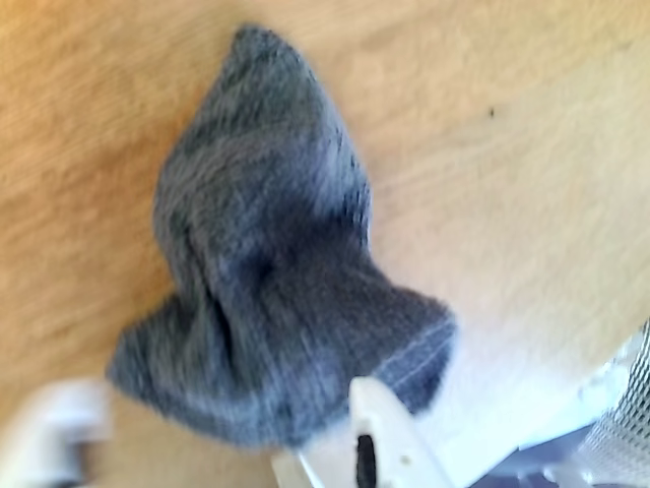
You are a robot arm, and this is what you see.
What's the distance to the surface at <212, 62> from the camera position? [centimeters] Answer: The surface at <212, 62> sits about 12.9 centimeters away.
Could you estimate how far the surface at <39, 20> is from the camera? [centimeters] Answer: Roughly 11.8 centimeters from the viewpoint.
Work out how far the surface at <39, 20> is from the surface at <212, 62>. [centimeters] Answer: Looks like 8.7 centimeters.
